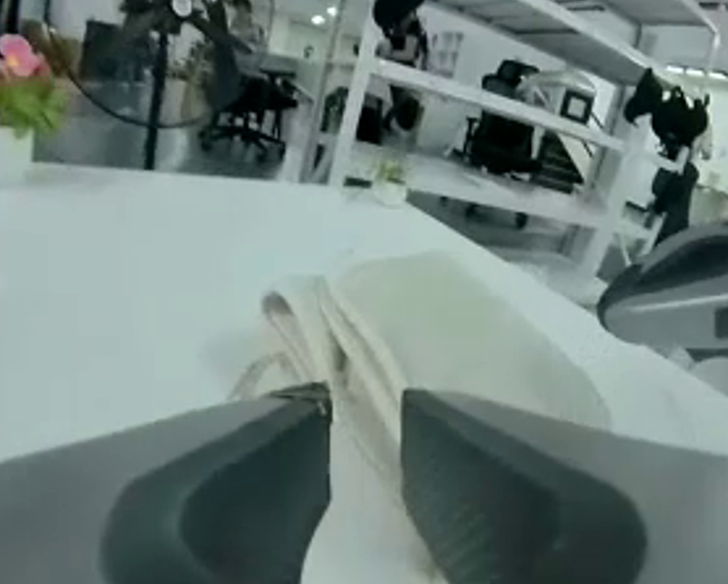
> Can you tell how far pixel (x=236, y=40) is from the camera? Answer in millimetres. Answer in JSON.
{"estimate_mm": 1148}
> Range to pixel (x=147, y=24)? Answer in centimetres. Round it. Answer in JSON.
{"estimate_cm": 90}
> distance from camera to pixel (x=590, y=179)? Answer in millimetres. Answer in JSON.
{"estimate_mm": 2459}
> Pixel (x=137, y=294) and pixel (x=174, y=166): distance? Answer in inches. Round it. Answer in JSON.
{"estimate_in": 84}
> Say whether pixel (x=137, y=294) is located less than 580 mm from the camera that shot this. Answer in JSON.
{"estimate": true}
